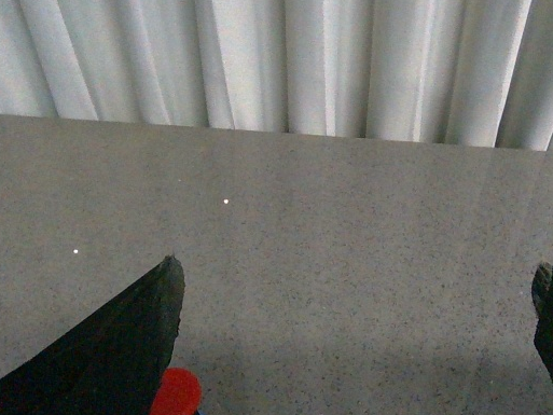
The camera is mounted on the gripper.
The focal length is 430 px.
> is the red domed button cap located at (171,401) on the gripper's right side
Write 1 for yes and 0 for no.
0
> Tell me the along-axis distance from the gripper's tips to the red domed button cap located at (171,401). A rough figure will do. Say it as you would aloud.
sixty-three millimetres
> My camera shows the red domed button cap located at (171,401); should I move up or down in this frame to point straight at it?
down
